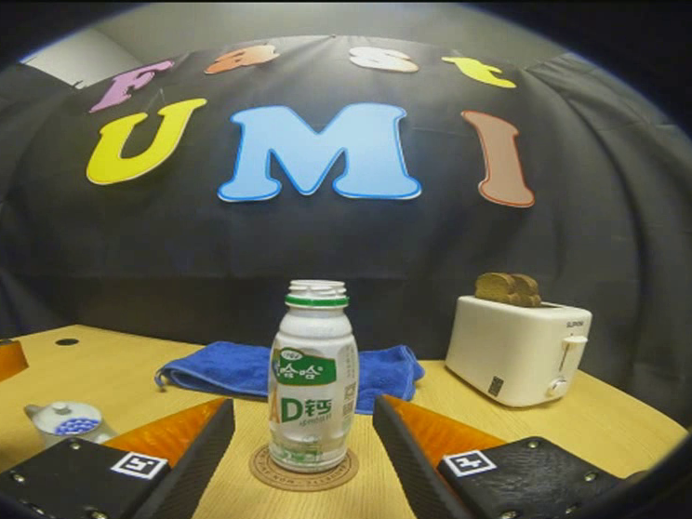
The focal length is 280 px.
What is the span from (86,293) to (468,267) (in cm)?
86.5

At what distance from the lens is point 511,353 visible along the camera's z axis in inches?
11.44

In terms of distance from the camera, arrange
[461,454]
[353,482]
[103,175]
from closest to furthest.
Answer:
[461,454], [353,482], [103,175]

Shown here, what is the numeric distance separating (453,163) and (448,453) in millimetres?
567

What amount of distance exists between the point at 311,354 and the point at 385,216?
0.389m

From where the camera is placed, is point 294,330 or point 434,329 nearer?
point 294,330

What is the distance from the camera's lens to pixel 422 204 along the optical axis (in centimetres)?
50.6

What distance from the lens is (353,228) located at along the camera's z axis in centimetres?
50.5

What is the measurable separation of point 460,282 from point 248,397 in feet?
1.409

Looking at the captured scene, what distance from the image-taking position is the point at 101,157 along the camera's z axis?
0.437 m

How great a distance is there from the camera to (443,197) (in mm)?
508

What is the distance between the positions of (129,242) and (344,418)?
24.31 inches

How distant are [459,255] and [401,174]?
0.658 ft

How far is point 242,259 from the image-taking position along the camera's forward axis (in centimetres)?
50.5

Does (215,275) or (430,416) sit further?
(215,275)

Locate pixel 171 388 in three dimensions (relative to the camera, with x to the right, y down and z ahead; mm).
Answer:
(-229, 191, 285)

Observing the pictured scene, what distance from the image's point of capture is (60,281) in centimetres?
41.3

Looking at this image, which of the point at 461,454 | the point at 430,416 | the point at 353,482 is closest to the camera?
the point at 461,454

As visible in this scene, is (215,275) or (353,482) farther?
(215,275)

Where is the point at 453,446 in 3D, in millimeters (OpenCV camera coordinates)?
(49, 77, 79)

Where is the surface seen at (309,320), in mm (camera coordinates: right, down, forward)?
(-23, 43, 172)

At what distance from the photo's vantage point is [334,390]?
16.4 centimetres

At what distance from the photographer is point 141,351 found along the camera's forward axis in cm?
40.4
